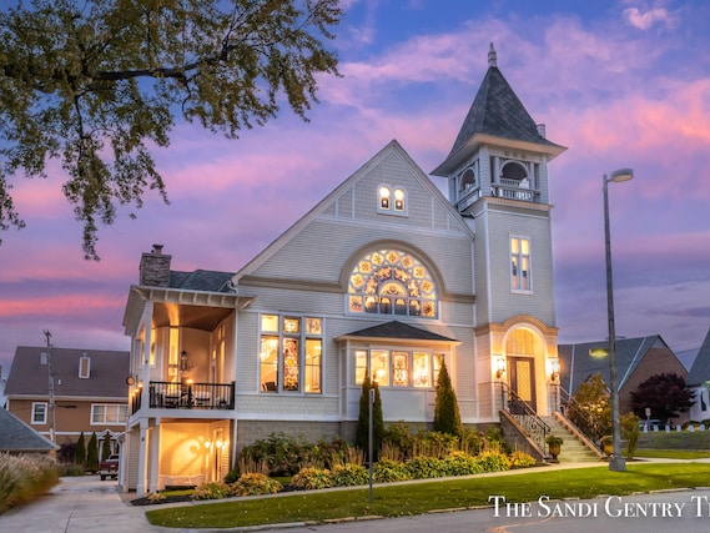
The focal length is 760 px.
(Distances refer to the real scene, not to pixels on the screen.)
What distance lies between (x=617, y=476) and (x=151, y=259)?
16527 mm

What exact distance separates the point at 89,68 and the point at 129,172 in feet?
6.89

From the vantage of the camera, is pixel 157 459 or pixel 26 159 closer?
pixel 26 159

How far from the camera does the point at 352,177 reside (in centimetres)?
2611

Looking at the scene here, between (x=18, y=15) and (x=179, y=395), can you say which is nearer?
(x=18, y=15)

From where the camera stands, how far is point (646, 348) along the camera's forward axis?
6743 centimetres

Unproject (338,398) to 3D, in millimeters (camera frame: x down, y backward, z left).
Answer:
(4223, -24200, 515)

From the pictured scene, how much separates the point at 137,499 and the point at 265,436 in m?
4.14

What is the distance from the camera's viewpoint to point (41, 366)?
55.6 metres

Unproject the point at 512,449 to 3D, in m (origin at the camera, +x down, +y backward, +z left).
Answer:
(5.95, -24.51, -5.11)

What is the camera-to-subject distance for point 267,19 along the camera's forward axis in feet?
34.5

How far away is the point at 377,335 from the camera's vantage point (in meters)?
24.1

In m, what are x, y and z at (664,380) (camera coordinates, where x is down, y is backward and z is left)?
(9.62, -63.74, -26.22)

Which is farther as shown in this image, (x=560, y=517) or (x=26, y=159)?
(x=560, y=517)

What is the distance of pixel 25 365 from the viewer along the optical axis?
181ft

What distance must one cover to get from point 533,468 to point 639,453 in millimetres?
10559

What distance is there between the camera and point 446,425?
79.1 feet

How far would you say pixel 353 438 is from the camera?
937 inches

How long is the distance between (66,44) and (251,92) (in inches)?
104

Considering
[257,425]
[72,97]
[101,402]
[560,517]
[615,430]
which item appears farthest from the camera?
[101,402]

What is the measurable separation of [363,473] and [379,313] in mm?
6487

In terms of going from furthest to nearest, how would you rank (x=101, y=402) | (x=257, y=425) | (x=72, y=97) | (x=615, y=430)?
(x=101, y=402), (x=257, y=425), (x=615, y=430), (x=72, y=97)

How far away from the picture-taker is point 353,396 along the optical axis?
24.1 metres
